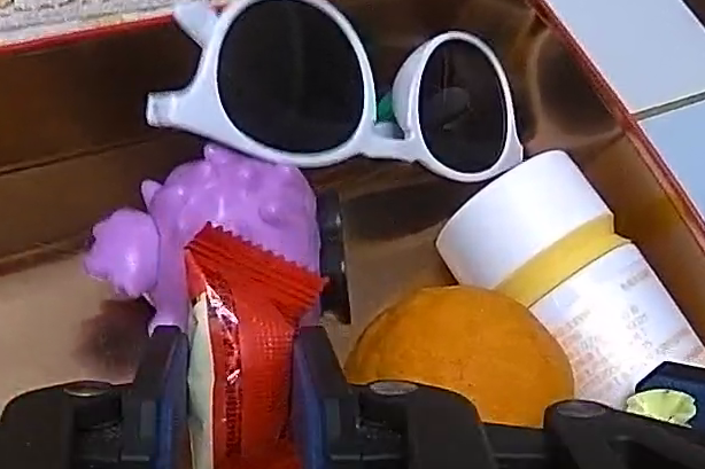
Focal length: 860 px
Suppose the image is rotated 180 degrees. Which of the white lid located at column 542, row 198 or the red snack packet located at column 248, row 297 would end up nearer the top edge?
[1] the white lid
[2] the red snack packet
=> [2] the red snack packet
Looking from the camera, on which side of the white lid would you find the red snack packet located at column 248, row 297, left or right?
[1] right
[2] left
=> [2] left
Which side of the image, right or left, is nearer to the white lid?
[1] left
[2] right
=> [2] right
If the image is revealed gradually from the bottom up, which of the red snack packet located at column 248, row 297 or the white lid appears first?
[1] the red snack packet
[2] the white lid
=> [1] the red snack packet
